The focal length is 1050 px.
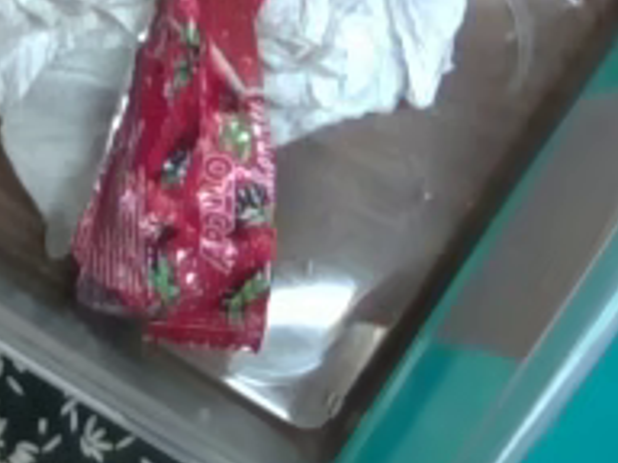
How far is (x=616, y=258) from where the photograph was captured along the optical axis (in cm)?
24.0

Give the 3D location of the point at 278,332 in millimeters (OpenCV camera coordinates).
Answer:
(-10, 31, 320)

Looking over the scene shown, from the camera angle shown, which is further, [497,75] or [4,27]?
[497,75]

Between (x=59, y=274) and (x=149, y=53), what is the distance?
0.246 ft

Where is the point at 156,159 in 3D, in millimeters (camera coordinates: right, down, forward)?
(-39, -18, 265)

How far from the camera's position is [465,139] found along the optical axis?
13.13 inches

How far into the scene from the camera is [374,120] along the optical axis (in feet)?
1.077

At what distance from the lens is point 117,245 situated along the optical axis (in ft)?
0.890

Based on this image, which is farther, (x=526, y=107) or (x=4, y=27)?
(x=526, y=107)

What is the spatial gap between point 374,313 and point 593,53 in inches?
3.97

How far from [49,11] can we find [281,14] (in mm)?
59

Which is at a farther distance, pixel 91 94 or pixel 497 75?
pixel 497 75

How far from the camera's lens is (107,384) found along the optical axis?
22.5cm

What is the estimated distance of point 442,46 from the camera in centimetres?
29.5

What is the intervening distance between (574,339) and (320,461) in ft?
0.332

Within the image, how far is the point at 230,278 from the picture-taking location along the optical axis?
0.275 metres

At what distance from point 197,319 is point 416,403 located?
6.5cm

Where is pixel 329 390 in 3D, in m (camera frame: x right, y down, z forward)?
(0.005, 0.049, 0.323)

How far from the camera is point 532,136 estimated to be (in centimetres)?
33.5

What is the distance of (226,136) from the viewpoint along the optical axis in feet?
0.863

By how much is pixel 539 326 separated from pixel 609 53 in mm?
118
